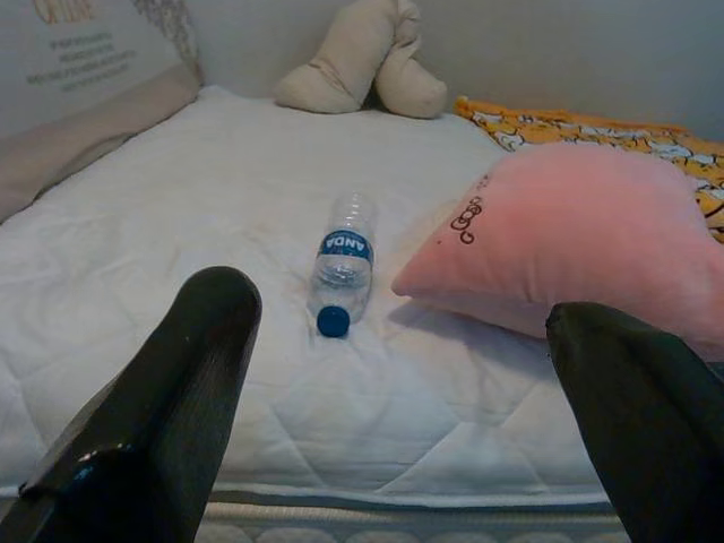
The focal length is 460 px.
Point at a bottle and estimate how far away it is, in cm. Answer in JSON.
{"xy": [341, 283], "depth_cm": 44.6}
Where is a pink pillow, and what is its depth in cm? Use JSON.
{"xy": [567, 223], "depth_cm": 36.3}
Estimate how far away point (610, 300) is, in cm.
33.7
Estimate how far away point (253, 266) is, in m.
0.504
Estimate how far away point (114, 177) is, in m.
0.690
